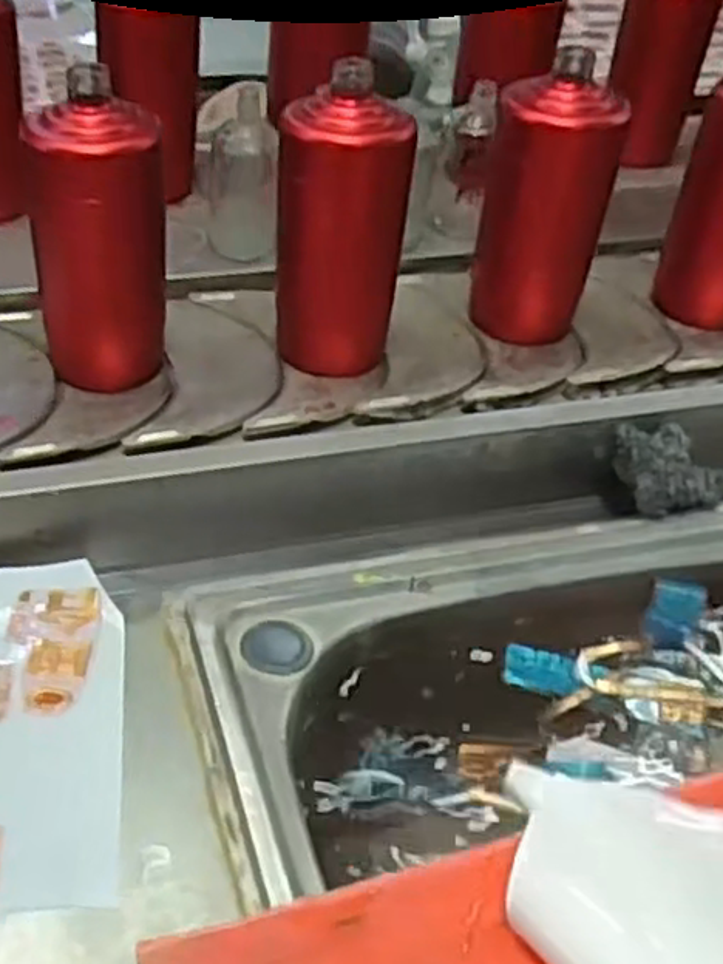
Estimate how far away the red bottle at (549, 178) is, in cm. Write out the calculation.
Edge pixels: (575, 46), (522, 346)
Physical span ≈ 20.8 cm
Apparent span = √((575 - 522)² + (346 - 46)²) = 305 px
Focal length ≈ 1040 px
Depth = focal length × physical span / apparent span = 1040 × 20.8 / 305 = 70.9 cm
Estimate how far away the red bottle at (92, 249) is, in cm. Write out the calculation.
Edge pixels: (84, 63), (109, 393)
Physical span ≈ 20.7 cm
Apparent span = √((109 - 84)² + (393 - 63)²) = 331 px
Depth = focal length × physical span / apparent span = 1040 × 20.7 / 331 = 65.0 cm
